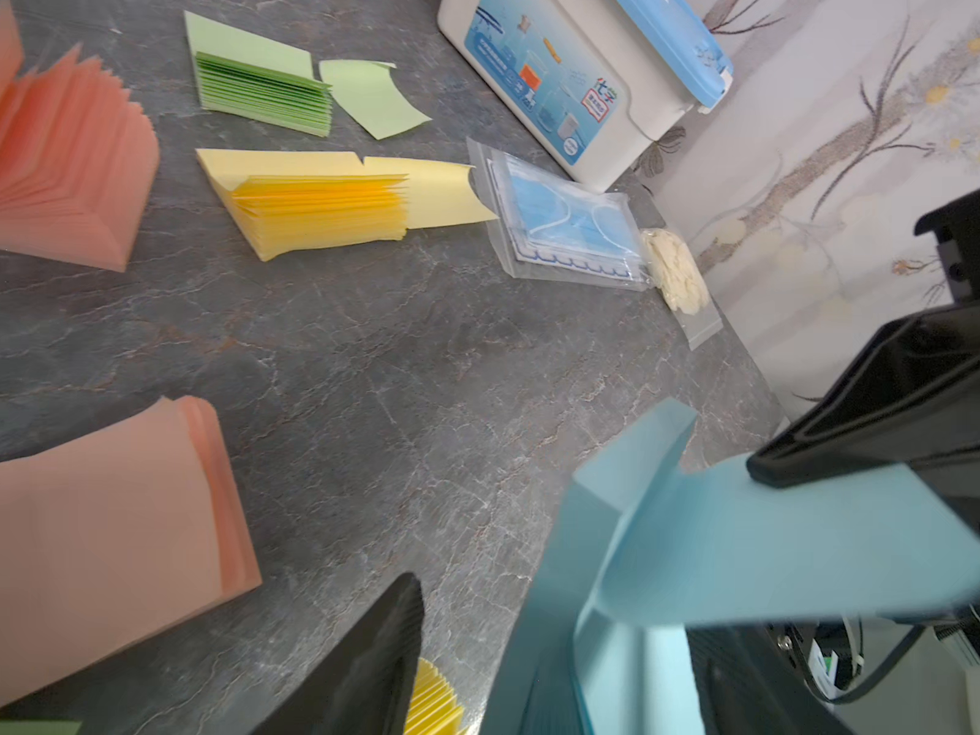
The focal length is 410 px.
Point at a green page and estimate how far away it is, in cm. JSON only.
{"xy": [365, 93], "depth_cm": 36.7}
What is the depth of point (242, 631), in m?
0.175
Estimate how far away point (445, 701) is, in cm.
17.2
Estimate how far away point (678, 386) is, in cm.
46.6
